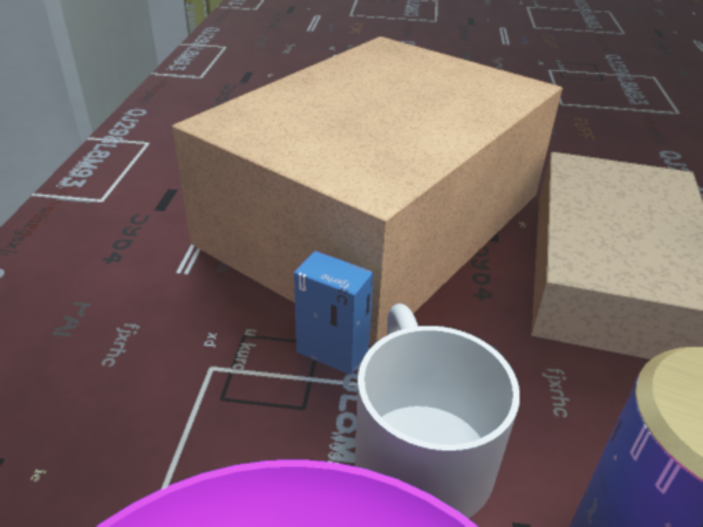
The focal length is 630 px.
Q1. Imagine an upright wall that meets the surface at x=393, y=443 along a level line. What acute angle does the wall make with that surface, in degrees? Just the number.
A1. 0

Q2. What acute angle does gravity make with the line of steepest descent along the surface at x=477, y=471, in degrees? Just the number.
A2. 0

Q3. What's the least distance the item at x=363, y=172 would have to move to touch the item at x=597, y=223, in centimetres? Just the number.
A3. 0.5

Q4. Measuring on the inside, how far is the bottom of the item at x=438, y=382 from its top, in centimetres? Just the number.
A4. 6.0

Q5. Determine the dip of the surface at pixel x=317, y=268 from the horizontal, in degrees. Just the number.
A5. 0

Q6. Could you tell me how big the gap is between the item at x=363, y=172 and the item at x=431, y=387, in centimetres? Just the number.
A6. 1.0

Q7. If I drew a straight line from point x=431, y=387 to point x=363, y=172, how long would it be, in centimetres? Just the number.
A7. 13.1

